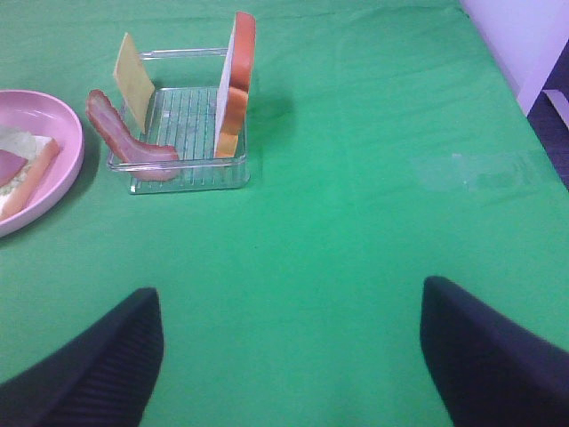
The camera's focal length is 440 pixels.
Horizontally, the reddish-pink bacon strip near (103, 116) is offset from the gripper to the left.
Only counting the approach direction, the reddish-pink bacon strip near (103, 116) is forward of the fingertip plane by 32.3 centimeters.
